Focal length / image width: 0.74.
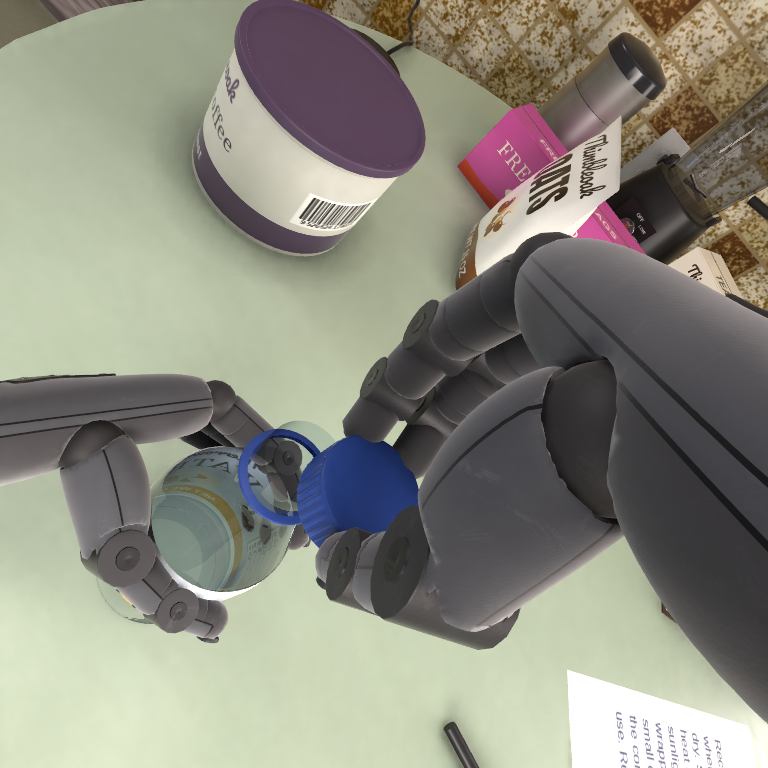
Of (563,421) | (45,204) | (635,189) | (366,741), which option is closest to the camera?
(563,421)

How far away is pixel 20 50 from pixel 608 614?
2.325 ft

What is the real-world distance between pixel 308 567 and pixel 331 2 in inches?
44.58

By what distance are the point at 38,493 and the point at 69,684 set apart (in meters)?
0.105

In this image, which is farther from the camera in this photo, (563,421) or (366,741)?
(366,741)

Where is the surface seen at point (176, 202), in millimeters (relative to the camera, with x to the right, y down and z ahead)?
(-171, -149, 476)

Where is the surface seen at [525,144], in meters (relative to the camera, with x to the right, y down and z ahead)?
(0.172, -0.290, 0.700)

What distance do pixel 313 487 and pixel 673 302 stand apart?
0.117m

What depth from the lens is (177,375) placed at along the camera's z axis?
0.849 feet

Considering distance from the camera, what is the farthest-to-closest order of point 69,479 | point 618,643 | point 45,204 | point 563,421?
point 618,643
point 45,204
point 69,479
point 563,421

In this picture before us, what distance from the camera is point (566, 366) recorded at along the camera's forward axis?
98 mm

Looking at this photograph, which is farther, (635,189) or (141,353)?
(635,189)

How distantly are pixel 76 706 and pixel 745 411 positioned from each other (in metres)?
0.352

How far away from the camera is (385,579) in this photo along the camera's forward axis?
114 millimetres

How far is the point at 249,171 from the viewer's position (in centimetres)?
45.1

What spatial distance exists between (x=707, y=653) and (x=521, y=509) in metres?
0.029

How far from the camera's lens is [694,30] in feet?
2.929

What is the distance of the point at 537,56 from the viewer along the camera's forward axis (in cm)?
101.3

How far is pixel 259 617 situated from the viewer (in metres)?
0.373

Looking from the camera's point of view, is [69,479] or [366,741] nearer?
[69,479]

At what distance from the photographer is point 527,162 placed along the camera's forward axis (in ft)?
2.325

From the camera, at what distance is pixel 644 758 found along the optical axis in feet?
1.677

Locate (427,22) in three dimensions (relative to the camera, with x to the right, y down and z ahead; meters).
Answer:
(0.080, -0.667, 1.065)
